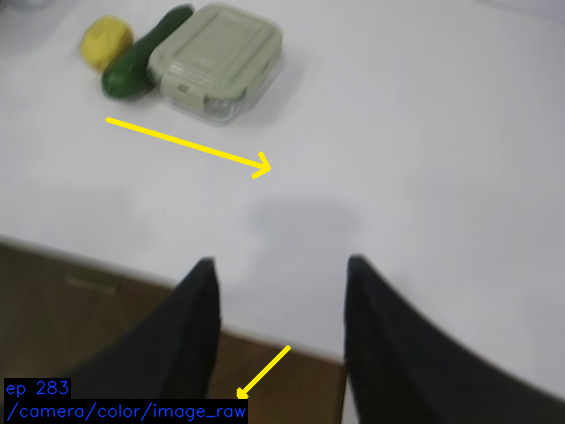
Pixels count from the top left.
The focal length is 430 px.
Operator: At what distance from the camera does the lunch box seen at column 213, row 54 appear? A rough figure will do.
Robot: ~435 mm.
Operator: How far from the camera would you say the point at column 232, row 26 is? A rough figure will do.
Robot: ~466 mm.
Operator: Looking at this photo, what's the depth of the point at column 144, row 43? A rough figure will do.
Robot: ~461 mm.
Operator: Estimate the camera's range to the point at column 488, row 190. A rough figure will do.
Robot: ~457 mm.
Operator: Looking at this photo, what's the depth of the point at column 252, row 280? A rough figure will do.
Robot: ~364 mm.
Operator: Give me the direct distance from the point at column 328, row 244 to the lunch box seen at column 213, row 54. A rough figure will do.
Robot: ~219 mm.
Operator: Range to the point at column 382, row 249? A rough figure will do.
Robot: ~398 mm.
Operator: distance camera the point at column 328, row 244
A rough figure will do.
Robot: ~394 mm.
